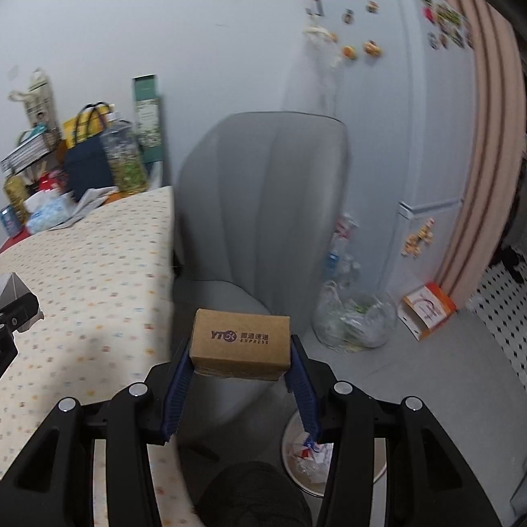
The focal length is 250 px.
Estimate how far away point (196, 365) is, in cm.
11.0
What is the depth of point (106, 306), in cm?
28.5
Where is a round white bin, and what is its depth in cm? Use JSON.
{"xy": [310, 462], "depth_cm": 52.8}
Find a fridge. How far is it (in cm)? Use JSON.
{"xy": [420, 121], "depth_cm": 46.6}
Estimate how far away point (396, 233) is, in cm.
76.5
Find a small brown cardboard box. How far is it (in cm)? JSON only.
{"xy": [240, 343], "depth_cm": 10.8}
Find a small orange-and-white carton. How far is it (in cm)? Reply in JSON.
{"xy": [429, 310], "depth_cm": 89.3}
